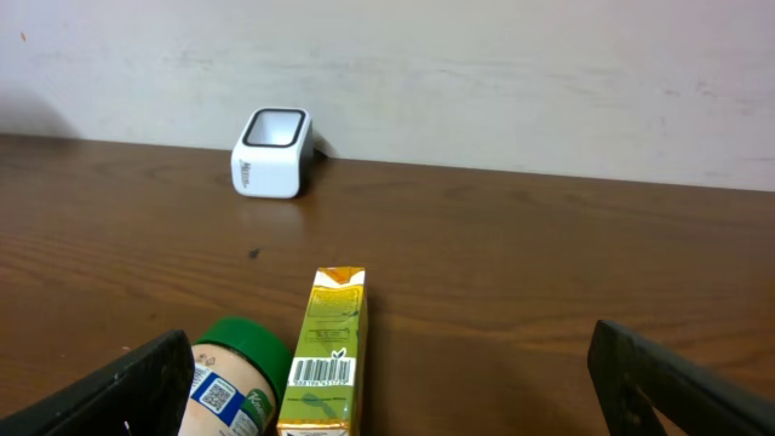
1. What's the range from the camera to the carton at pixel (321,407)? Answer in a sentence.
The carton at pixel (321,407) has a depth from the camera of 203 millimeters.
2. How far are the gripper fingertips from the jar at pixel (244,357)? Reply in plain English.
Straight-line range from the fingertips to the jar at pixel (244,357): 156 millimeters.
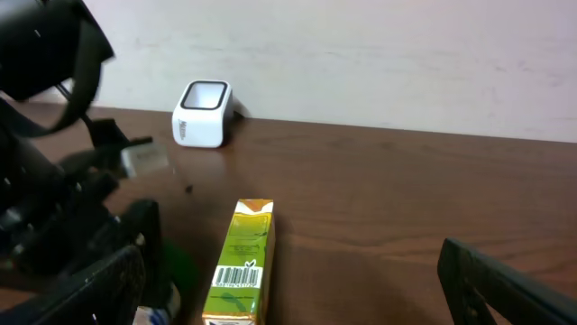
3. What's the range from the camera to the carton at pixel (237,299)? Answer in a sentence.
The carton at pixel (237,299) has a depth from the camera of 205 millimeters.
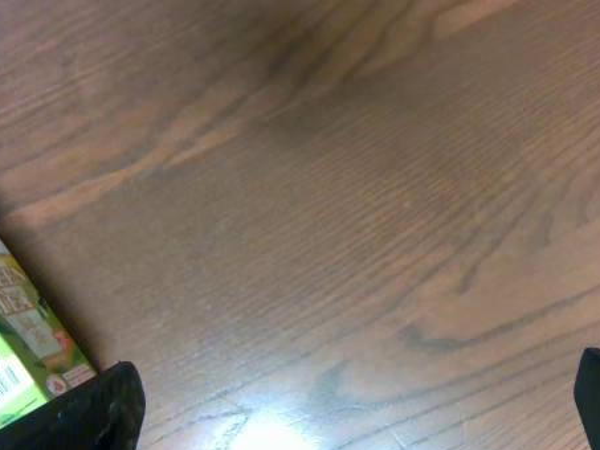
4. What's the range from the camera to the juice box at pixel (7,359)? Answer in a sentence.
The juice box at pixel (7,359) has a depth from the camera of 235 millimeters.
